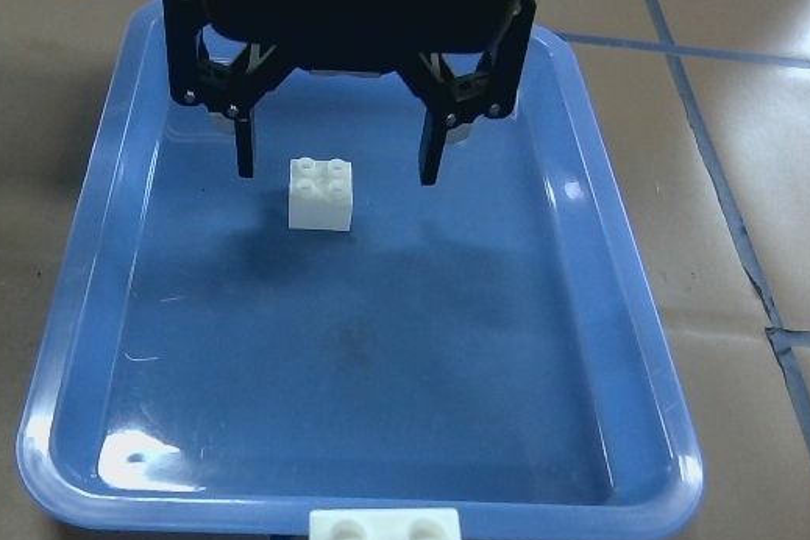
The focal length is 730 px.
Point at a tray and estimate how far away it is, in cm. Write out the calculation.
Pixel: (244, 375)
Endpoints: (64, 263), (644, 283)
Size in the image = √((644 - 64)² + (283 - 263)²) = 580 px
Actual size ≈ 25.9 cm
Distance from the camera = focal length · actual size / size in the image = 730 · 25.9 / 580 = 32.6 cm
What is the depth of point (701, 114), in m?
0.465
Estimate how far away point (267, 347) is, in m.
0.333
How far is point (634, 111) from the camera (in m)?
0.461
